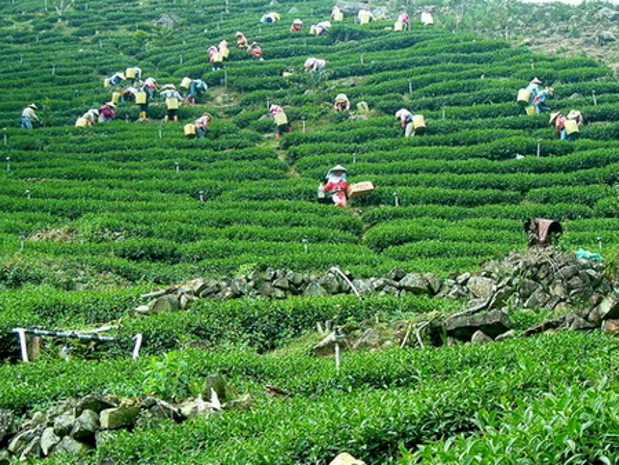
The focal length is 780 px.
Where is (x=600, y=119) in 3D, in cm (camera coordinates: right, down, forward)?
(1165, -453, 3076)

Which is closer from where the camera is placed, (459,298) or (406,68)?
(459,298)

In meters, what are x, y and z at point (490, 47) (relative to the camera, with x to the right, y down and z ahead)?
(9.52, -9.72, 40.95)

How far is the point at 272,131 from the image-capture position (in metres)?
34.8

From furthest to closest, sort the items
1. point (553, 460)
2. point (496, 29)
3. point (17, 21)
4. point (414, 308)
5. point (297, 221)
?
point (17, 21) → point (496, 29) → point (297, 221) → point (414, 308) → point (553, 460)

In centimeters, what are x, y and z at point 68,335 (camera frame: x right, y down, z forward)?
(-469, 202, 1531)

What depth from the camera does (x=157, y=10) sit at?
5710cm

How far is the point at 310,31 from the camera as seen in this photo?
47.5 meters

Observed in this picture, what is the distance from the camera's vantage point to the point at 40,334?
1523 cm

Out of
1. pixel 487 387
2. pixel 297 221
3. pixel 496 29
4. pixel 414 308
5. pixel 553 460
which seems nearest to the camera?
pixel 553 460

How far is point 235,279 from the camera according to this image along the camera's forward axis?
18077 mm

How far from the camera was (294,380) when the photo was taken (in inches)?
472

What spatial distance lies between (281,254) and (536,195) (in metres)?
9.36

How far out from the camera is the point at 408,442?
26.4 feet

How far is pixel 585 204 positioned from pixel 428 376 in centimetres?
1594

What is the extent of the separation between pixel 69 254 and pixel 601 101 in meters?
22.1

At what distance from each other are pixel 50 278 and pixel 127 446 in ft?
37.9

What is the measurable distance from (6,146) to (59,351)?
20.1 meters

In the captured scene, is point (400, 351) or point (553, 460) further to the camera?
point (400, 351)

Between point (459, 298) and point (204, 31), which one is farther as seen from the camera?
point (204, 31)

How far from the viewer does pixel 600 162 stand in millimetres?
26849

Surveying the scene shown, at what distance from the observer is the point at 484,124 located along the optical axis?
103 feet

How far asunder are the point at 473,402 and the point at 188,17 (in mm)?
49958
